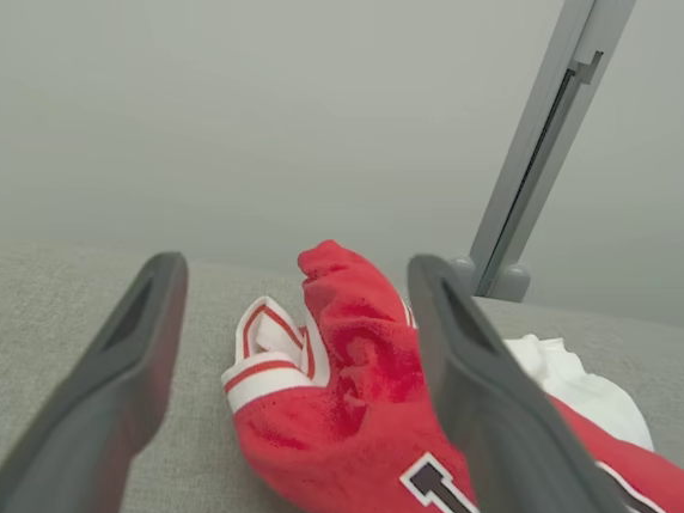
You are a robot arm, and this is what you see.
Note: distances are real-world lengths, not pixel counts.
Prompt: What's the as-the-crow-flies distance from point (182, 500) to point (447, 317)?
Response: 7.1 inches

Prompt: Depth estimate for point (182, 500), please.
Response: 8.9 inches

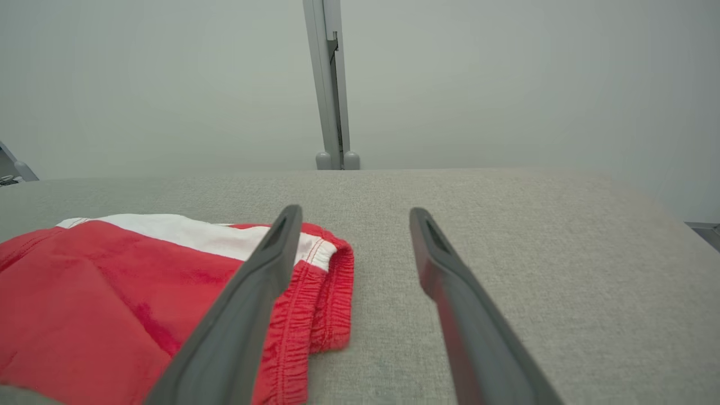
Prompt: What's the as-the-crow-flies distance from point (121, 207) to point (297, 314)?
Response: 12.6 inches

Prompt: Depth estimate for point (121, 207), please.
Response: 13.4 inches

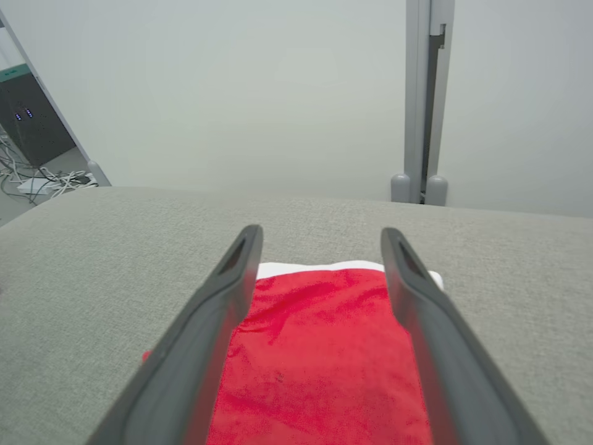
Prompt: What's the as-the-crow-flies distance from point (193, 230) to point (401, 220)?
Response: 9.2 inches

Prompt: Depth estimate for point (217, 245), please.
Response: 12.7 inches

